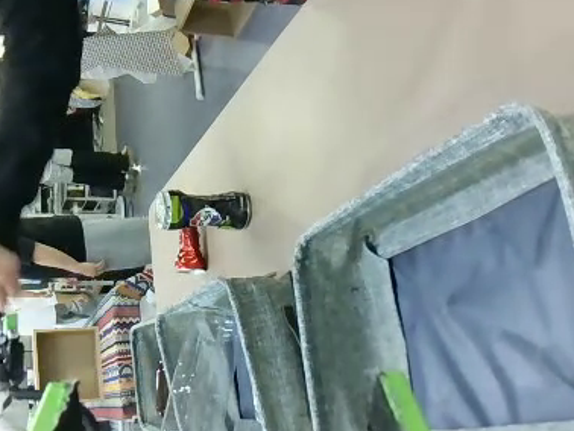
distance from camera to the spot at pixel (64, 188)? It's about 463.1 cm away.
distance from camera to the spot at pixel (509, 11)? It's about 37.9 cm away.
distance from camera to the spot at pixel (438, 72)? It's about 45.4 cm away.
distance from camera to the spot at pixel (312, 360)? It's about 47.5 cm away.
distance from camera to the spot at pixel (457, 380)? It's about 42.0 cm away.
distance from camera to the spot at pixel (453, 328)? It's about 42.9 cm away.
